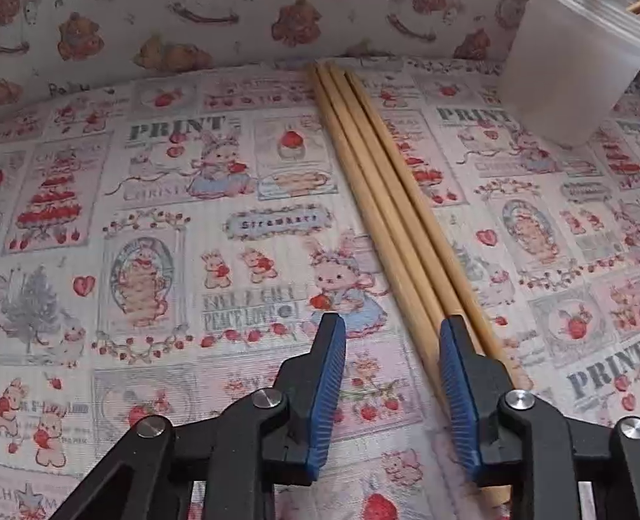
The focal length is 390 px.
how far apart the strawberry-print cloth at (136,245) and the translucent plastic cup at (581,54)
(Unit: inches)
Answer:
9 inches
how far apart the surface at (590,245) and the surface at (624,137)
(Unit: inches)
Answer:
6 inches
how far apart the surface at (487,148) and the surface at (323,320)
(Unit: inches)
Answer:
6 inches
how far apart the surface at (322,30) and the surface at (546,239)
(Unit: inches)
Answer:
7 inches
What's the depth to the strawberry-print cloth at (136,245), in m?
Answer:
0.15 metres
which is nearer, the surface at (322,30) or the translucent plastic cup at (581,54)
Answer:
the translucent plastic cup at (581,54)
